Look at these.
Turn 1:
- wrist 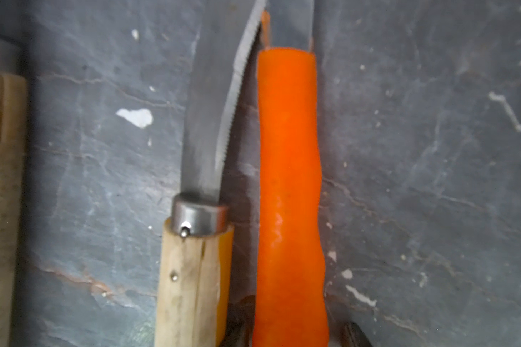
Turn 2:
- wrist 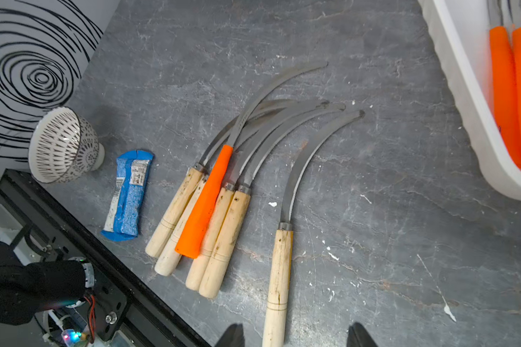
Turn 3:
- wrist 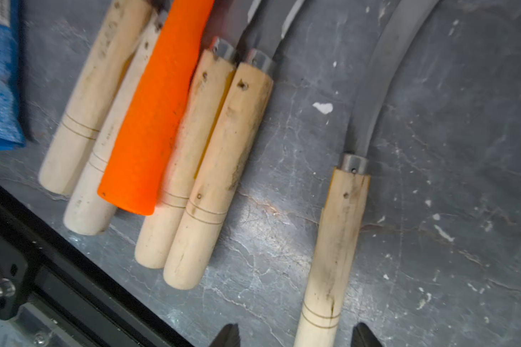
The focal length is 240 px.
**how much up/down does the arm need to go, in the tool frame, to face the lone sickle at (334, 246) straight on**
0.009 m up relative to the gripper axis.

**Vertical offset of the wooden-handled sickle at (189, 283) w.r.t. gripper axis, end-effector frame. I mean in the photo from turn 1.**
It's 0.036 m up.

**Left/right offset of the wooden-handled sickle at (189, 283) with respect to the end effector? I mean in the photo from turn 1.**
Maybe 0.032 m to the left.

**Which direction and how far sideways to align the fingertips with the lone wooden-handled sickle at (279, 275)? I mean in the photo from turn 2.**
Probably 0.022 m to the left.

